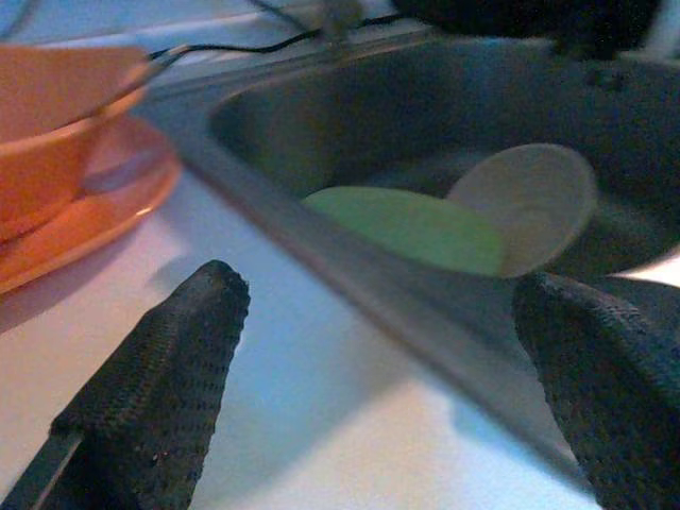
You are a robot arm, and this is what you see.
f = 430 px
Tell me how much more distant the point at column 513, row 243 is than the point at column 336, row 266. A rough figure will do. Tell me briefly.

Looks like 225 mm.

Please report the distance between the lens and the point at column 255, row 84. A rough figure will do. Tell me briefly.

The depth is 401 mm.

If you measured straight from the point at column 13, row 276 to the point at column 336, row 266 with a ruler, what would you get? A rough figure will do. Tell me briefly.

I get 127 mm.

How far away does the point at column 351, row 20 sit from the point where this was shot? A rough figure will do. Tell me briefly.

The point at column 351, row 20 sits about 464 mm away.

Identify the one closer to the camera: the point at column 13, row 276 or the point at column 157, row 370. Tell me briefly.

The point at column 157, row 370, by the look of it.

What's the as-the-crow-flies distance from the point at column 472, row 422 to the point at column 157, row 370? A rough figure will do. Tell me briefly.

~102 mm

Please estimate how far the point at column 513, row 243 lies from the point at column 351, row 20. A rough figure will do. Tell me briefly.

I get 294 mm.

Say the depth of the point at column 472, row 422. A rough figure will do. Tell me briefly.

Close to 131 mm.

